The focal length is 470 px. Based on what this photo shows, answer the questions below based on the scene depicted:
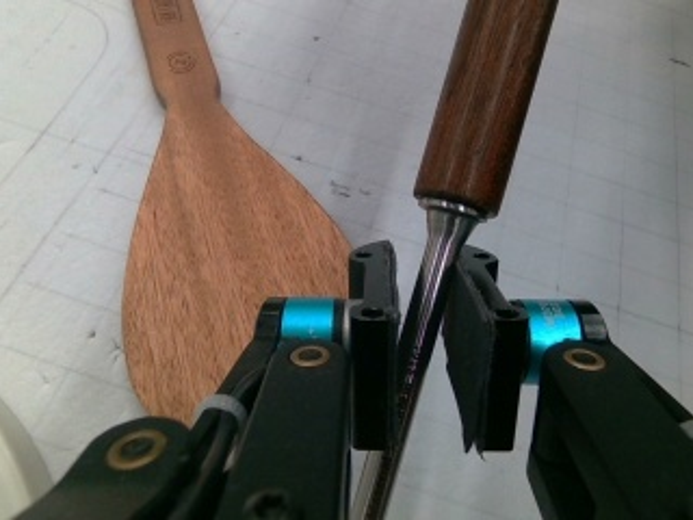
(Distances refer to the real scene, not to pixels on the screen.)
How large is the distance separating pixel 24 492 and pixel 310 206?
0.364 ft

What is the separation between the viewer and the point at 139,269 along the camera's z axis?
0.495 feet

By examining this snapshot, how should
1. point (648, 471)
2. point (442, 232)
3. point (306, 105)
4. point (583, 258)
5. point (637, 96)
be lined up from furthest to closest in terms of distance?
1. point (637, 96)
2. point (306, 105)
3. point (583, 258)
4. point (442, 232)
5. point (648, 471)

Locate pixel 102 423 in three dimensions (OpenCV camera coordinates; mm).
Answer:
(-69, 46, 137)

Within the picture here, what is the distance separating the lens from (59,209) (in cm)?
16.6

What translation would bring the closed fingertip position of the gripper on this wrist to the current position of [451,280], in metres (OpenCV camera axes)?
(0.005, -0.003, -0.021)

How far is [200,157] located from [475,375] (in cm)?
13.2

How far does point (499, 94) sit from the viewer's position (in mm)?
82

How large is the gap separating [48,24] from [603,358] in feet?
0.796

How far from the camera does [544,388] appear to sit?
0.067 meters

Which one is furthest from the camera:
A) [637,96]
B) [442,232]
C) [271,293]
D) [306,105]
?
[637,96]

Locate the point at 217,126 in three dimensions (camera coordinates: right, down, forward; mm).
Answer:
(-48, -50, 178)

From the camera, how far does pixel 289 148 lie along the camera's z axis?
0.186 m

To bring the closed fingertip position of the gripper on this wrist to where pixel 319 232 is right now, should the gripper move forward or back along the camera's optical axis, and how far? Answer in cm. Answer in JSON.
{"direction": "forward", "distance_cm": 4.8}

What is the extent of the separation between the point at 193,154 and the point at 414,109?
0.305 ft

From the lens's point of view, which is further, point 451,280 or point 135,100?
point 135,100

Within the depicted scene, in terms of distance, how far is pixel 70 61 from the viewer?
0.645 ft

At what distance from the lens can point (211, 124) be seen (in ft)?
0.584

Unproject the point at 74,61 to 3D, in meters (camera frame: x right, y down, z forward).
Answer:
(-0.111, -0.081, 0.197)

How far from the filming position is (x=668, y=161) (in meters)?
0.201

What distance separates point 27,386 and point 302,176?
0.109 metres

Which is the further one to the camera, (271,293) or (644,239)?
(644,239)

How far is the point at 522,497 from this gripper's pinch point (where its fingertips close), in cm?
7.6

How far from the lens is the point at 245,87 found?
0.198 m

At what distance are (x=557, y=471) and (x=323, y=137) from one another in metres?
0.152

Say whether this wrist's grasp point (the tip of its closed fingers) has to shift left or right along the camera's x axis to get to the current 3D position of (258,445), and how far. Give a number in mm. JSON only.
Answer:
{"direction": "left", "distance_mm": 26}

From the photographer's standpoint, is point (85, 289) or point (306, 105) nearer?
point (85, 289)
